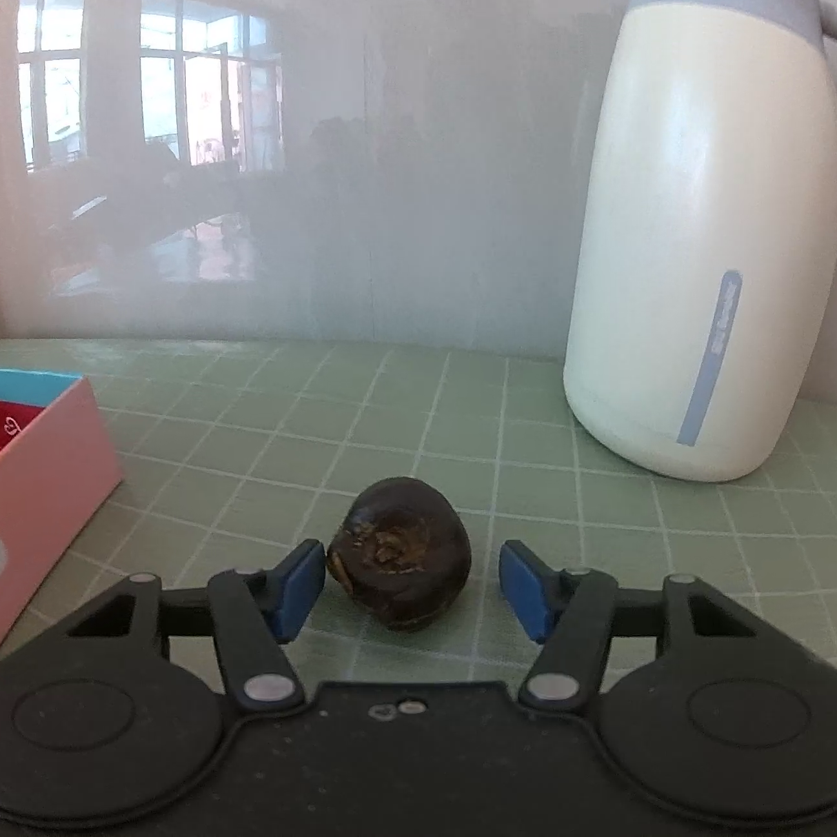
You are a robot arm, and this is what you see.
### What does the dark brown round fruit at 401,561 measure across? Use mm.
46 millimetres

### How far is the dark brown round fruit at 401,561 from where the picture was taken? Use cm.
14.7 centimetres

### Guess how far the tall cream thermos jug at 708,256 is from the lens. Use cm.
15.3 centimetres

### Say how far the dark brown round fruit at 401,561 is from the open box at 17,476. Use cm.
15.6 centimetres

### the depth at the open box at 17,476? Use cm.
14.5 centimetres

